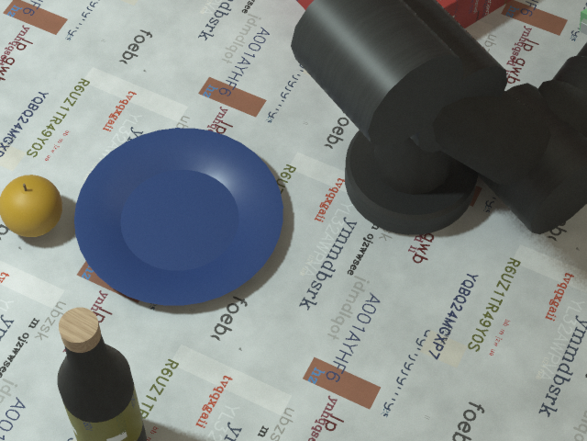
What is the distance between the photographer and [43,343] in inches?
49.37

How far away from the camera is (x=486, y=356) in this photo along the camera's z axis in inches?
49.11

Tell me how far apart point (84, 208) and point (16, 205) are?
0.241ft

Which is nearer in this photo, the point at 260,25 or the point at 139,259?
the point at 139,259

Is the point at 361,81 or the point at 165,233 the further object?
the point at 165,233

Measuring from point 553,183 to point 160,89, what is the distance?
1.415 feet

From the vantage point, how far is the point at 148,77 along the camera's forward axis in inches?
55.82

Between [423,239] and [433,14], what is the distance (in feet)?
0.81

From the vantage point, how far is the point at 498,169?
1237 millimetres

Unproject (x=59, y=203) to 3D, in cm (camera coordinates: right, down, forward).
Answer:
(-22.7, -1.6, 129.2)

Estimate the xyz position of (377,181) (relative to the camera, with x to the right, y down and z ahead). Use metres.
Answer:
(0.082, -0.038, 1.307)

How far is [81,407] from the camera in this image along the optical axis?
1068mm

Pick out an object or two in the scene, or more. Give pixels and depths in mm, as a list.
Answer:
- plate (178,216): 1323 mm

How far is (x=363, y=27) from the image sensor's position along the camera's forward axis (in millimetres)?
1084

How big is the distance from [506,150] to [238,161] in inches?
11.14

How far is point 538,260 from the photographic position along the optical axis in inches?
51.23

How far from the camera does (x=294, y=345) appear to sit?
4.110 feet

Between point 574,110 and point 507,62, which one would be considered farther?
point 507,62
